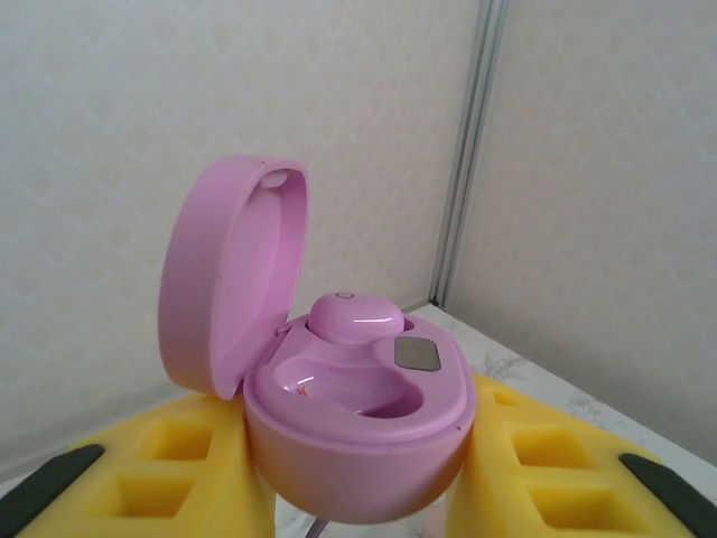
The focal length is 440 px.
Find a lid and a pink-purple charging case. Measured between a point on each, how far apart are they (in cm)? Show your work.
Lid: pixel (258, 218), depth: about 9.6 cm
Pink-purple charging case: pixel (360, 434), depth: about 6.5 cm
Offset across the image: about 4.2 cm
Depth offset = 9.6 - 6.5 = 3.1 cm
Total distance = sqrt(offset across the image^2 + depth offset^2) = sqrt(4.2^2 + 3.1^2) = 5.2 cm
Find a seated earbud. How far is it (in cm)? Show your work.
Location: (342, 318)
Edges: (308, 318), (403, 318)
Span in pixels = 403 - 308 = 95 px
True span: about 2.1 cm
Distance = focal length * true span / span in pixels = 440 * 2.1 / 95 = 9.7 cm
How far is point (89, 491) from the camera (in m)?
0.055
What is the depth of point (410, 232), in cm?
88.0
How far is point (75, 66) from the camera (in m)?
0.411
